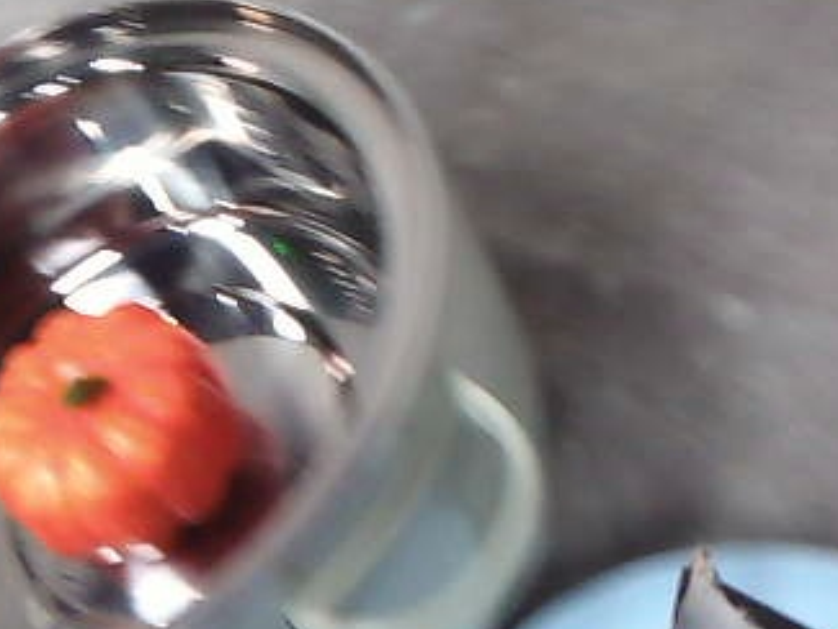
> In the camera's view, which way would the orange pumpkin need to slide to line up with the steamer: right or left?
Right.
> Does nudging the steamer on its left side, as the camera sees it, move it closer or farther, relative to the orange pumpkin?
Farther.
